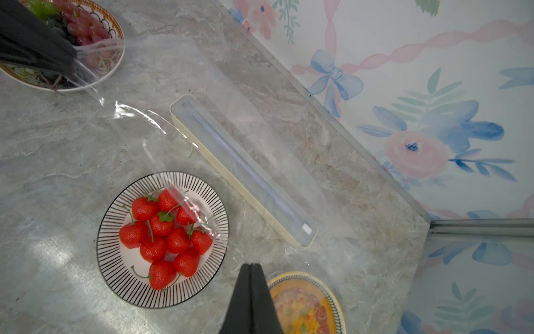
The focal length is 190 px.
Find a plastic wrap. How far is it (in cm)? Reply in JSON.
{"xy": [164, 65], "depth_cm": 42.5}
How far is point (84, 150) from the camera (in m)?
0.34
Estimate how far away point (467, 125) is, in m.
0.37
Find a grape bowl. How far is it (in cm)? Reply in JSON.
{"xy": [78, 20], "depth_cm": 34.4}
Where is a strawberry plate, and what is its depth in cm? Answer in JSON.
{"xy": [117, 258], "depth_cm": 30.0}
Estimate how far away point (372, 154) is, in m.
0.55
